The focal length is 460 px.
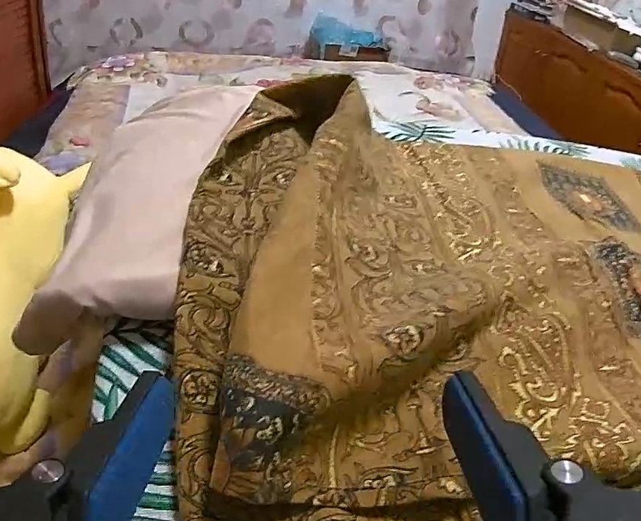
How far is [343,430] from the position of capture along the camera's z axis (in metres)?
0.17

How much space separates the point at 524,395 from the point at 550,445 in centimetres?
3.2

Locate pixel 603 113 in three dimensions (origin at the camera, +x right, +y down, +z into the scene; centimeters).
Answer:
(110.7, -57.4, 150.2)

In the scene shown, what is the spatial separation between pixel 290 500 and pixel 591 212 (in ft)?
1.09

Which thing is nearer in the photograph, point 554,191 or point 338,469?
point 338,469

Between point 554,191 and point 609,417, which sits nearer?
point 609,417

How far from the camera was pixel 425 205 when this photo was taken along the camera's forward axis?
0.31 m

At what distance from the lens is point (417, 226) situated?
28.6 cm

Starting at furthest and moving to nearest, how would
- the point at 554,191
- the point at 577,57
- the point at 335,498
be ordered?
the point at 577,57 → the point at 554,191 → the point at 335,498

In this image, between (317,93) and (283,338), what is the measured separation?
18.9 centimetres

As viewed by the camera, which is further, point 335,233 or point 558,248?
point 558,248

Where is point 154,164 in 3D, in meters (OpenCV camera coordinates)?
(-0.099, -0.058, 0.260)

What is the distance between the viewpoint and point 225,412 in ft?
0.48

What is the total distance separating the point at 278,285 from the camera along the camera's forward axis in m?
0.19

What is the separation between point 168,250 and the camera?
213 mm

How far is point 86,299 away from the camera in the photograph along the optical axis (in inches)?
7.30

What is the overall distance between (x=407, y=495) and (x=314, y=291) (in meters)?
0.09

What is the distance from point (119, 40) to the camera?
1.72 metres

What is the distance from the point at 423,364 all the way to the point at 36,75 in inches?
46.42

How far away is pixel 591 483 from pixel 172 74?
130.7 cm

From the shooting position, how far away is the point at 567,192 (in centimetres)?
36.1

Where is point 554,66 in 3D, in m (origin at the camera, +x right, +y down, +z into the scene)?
(1.033, -0.849, 1.724)

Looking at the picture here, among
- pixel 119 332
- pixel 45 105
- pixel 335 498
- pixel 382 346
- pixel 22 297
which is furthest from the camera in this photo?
pixel 45 105
